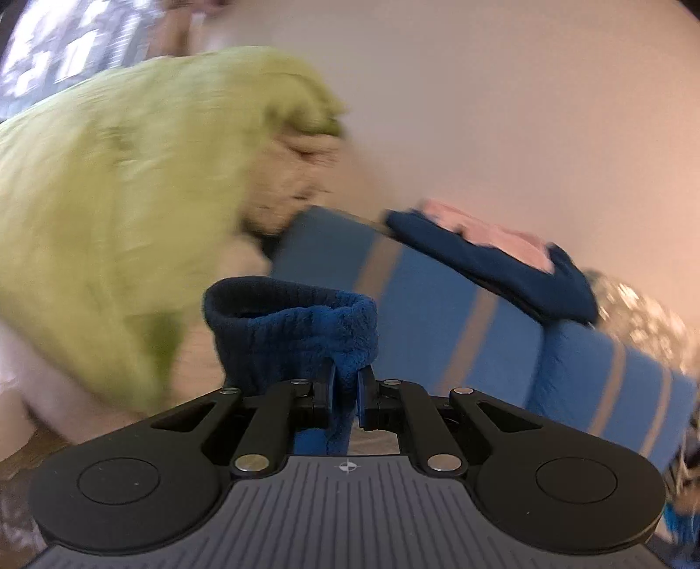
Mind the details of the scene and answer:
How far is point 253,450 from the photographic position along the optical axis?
6.5 centimetres

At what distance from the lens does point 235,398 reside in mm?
89

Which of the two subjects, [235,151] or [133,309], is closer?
[133,309]

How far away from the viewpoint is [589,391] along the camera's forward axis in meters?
0.507

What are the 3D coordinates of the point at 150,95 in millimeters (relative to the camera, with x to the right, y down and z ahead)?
(-226, -226, 269)

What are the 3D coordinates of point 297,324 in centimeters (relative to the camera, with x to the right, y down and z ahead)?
(-2.1, 1.2, 12.9)

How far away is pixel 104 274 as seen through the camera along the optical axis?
0.692ft

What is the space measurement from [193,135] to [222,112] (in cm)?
4.8

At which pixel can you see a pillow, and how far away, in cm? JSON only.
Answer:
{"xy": [438, 315], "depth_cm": 53.8}

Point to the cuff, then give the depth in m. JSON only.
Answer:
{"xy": [293, 333], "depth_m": 0.129}

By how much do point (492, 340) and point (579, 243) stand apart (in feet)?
1.649

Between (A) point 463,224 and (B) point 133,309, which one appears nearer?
(B) point 133,309

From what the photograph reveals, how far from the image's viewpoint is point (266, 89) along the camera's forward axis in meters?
0.354

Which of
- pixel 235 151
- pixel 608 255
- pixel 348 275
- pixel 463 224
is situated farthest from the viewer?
pixel 608 255

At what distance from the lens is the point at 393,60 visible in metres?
0.772

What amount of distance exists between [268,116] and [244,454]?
16.20 inches

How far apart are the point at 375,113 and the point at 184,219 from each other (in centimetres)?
74.1

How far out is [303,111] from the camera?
0.519 metres

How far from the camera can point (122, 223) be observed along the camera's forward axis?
0.227m
